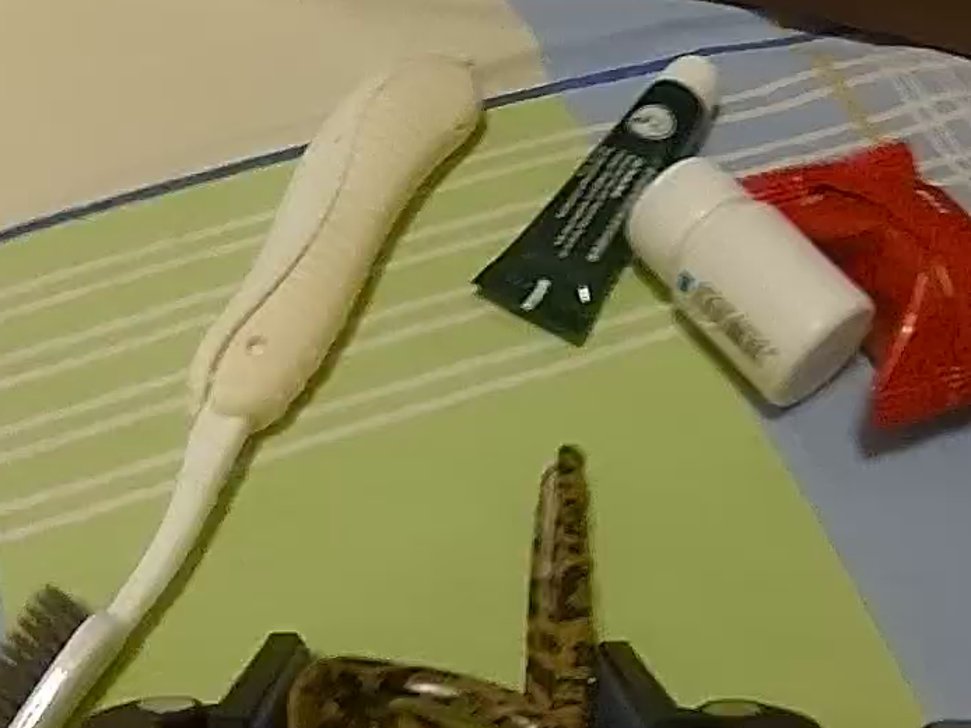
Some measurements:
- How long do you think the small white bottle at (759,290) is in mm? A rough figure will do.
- 53 millimetres
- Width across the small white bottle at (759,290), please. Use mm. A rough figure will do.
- 28 millimetres
